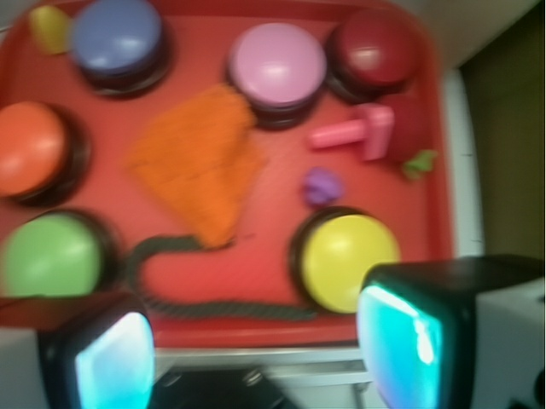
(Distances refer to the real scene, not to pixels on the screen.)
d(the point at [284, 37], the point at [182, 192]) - 154 mm
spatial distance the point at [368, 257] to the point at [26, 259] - 255 mm
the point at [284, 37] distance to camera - 229 mm
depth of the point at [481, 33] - 227 mm
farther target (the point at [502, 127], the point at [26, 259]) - The point at [502, 127]
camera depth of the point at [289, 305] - 233 mm
